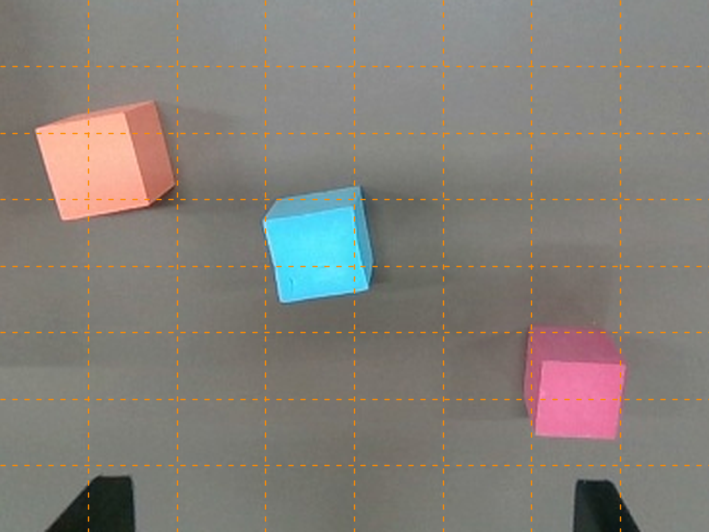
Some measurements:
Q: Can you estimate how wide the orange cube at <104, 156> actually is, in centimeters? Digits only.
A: 7.7
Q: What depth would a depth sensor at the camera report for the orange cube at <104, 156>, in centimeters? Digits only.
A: 47.3
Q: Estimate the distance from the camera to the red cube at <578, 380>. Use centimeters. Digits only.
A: 51.5
